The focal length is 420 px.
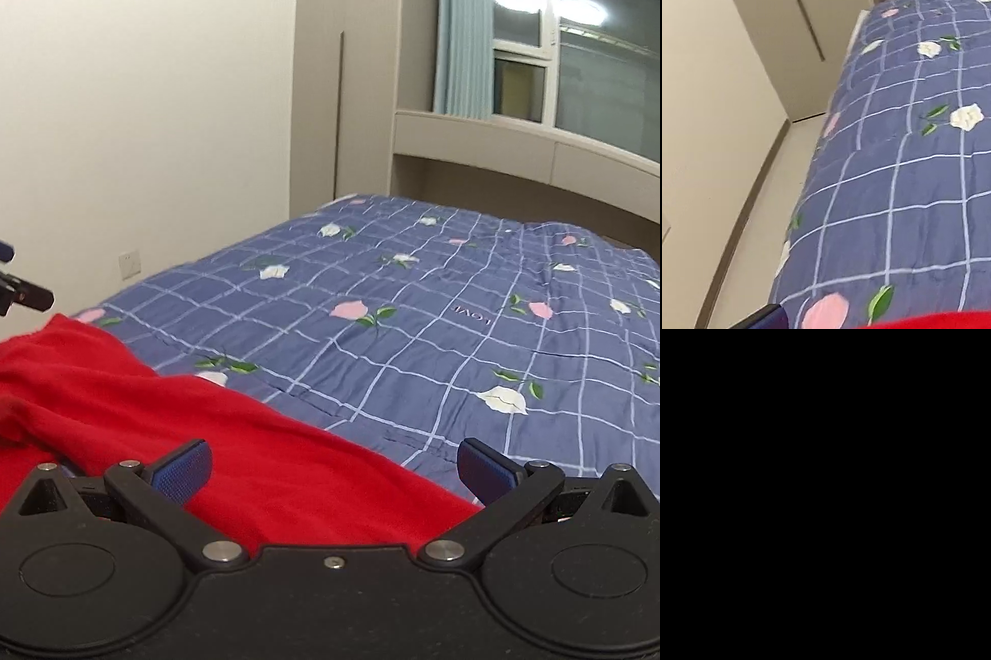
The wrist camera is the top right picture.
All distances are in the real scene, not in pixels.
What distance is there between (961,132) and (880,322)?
0.767 feet

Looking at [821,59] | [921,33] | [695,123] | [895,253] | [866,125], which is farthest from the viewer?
[821,59]

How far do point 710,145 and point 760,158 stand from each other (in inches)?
11.60

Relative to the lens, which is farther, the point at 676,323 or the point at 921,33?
the point at 676,323

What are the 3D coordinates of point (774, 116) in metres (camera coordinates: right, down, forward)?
(-0.226, -0.207, 1.775)

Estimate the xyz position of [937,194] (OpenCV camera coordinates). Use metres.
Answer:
(0.099, 0.027, 0.363)

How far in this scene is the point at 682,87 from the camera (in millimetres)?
1273

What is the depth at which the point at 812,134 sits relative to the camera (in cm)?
176.5

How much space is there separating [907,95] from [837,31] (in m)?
1.158

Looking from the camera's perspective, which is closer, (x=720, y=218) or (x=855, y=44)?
(x=855, y=44)

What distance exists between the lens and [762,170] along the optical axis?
1.616 m

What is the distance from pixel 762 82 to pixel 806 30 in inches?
11.22

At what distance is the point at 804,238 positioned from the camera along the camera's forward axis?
398 millimetres

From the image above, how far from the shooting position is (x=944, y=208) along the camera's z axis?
0.345 metres

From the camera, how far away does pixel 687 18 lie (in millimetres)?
1328

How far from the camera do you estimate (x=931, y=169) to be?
0.395 meters

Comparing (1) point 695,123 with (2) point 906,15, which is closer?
(2) point 906,15

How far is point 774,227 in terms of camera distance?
54.30 inches

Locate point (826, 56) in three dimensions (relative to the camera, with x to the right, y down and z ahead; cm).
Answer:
(-1.1, -44.8, 168.6)

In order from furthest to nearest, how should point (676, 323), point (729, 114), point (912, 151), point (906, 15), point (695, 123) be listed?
point (729, 114) → point (695, 123) → point (676, 323) → point (906, 15) → point (912, 151)

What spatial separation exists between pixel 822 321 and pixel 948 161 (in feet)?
0.652

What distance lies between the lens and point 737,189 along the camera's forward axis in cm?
143.9

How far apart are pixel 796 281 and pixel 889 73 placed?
38.2 cm
